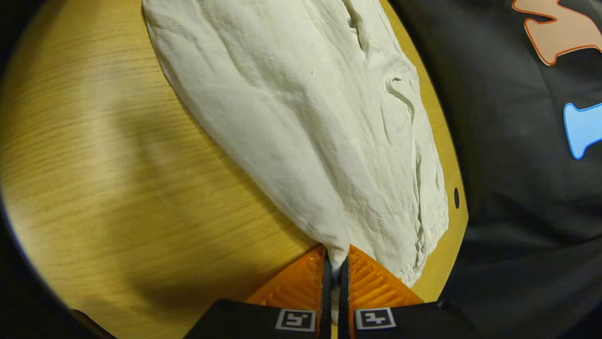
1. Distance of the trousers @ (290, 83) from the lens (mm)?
130 millimetres
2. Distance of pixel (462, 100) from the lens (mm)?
431 millimetres
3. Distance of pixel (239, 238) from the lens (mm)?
113 millimetres
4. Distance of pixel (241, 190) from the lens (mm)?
119 millimetres
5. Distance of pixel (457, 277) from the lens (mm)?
535 millimetres
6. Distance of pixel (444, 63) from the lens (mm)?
425 millimetres
